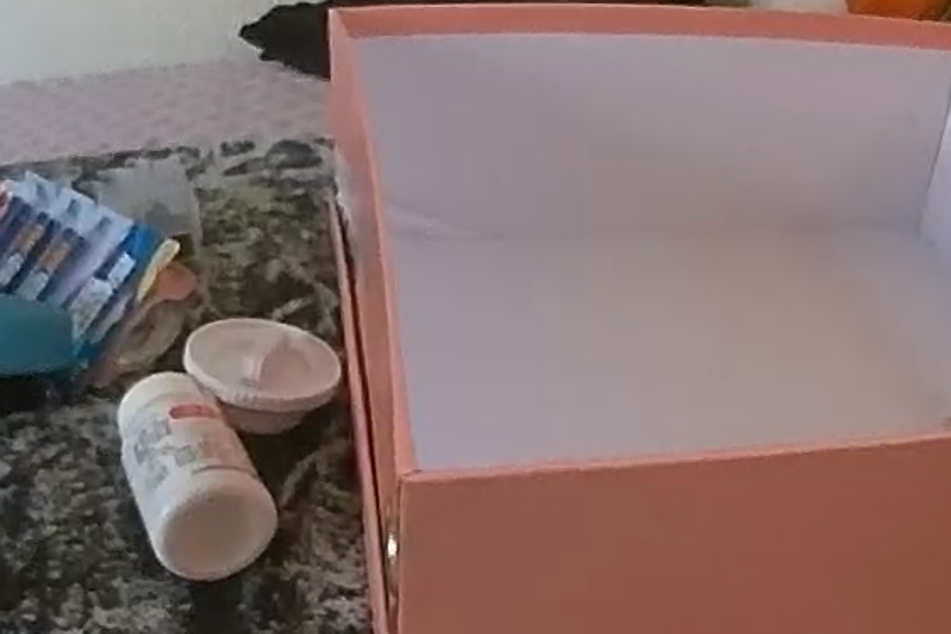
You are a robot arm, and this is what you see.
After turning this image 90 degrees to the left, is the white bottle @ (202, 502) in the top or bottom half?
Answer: Bottom
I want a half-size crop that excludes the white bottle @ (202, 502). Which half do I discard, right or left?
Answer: Left
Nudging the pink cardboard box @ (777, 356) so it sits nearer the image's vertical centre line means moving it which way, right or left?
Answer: Left
